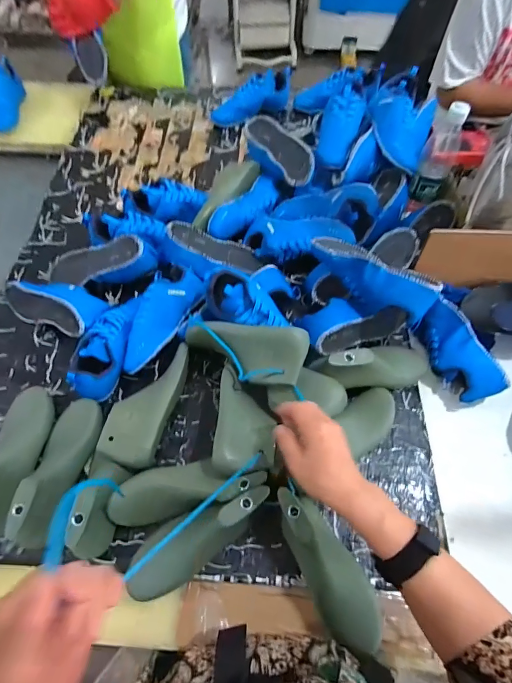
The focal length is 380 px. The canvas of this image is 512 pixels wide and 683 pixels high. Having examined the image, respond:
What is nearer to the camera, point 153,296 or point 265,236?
point 153,296

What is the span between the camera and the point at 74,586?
0.810ft

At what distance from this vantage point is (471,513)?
57.0cm

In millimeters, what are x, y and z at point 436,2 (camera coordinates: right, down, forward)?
(667, -1236, 1473)

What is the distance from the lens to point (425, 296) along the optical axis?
56.7 cm

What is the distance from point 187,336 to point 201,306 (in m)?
0.077

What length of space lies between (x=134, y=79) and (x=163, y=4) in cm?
19.5

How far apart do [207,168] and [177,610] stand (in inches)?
35.98

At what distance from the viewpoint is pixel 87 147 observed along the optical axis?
1011 mm

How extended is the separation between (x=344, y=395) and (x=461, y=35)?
1150 millimetres

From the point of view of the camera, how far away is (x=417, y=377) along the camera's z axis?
637 millimetres

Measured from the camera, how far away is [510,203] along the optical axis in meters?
0.626

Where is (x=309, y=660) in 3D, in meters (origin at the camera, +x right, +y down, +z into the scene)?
(0.055, 0.325, 0.358)

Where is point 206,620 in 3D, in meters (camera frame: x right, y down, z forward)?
(-0.065, 0.373, 0.477)

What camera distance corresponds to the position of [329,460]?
371 mm

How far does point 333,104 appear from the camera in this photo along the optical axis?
31.21 inches

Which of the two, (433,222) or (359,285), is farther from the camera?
(433,222)

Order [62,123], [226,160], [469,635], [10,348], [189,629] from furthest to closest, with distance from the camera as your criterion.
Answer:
[62,123]
[226,160]
[10,348]
[189,629]
[469,635]

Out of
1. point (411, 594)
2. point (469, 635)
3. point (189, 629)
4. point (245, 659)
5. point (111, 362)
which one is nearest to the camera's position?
point (469, 635)

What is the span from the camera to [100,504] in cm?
48.5

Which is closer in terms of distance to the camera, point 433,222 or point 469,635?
point 469,635

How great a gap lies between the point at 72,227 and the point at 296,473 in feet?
2.469

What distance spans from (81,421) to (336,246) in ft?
1.640
